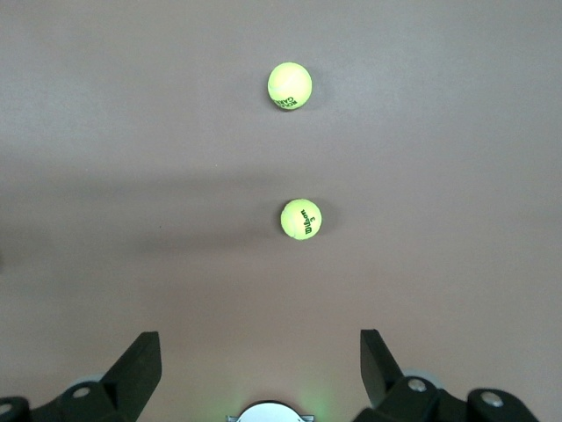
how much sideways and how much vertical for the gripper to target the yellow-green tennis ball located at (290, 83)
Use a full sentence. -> To center the yellow-green tennis ball located at (290, 83) on the tool axis, the gripper moves 2.5 cm right and 20.8 cm up.
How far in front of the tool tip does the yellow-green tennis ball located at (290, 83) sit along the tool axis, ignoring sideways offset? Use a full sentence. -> The yellow-green tennis ball located at (290, 83) lies ahead of the gripper tips, along the gripper axis, by 36.2 cm.
